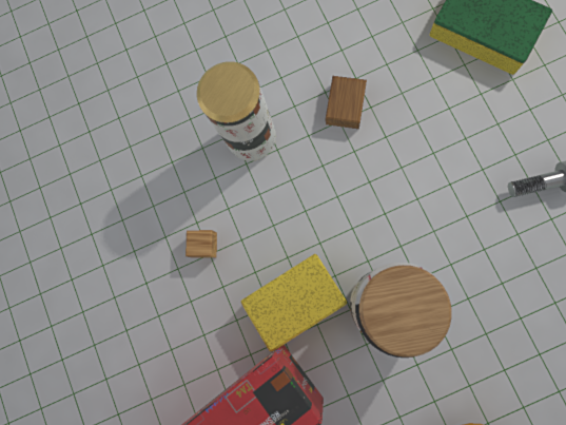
The camera is separated from the bolt at (559, 177) by 48 centimetres.
From the lens, the spot at (276, 89) is about 55 centimetres away.
In camera coordinates, the jar at (402, 309) has a depth of 37 centimetres.
Along the camera's viewing axis, the cube at (201, 244) is 50 centimetres out.
The sponge at (293, 302) has a depth from the camera of 47 centimetres.
Of the spot at (414, 286) and the spot at (180, 401), the one with the larger depth is the spot at (180, 401).
In camera coordinates, the spot at (299, 414) has a depth of 40 centimetres.
